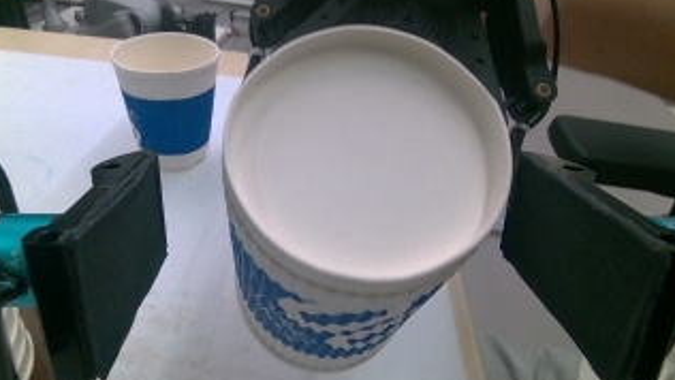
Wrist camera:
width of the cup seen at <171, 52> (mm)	64
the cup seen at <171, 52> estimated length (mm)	111
